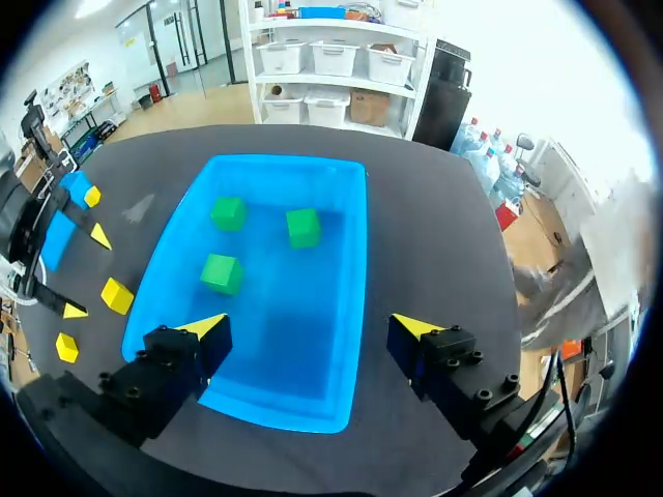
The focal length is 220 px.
Calculate the distance from the spot at <181, 278> to the spot at <329, 99>.
A: 404.1 cm
B: 141.7 cm
C: 239.3 cm
B: 141.7 cm
Say the depth of the spot at <181, 278>.
A: 8.5 cm
B: 18.5 cm
B: 18.5 cm
distance the spot at <430, 311> and the spot at <379, 155>
A: 13.2 cm
B: 6.9 cm
C: 3.6 cm
D: 25.2 cm
D: 25.2 cm
How far apart are the spot at <240, 194> and the spot at <327, 106> in real space, point to point?
A: 61.4 cm
B: 128.5 cm
C: 269.0 cm
B: 128.5 cm
Looking at this photo, what's the depth of the spot at <230, 388>?
A: 5.6 cm
B: 15.3 cm
C: 7.8 cm
D: 10.9 cm
B: 15.3 cm
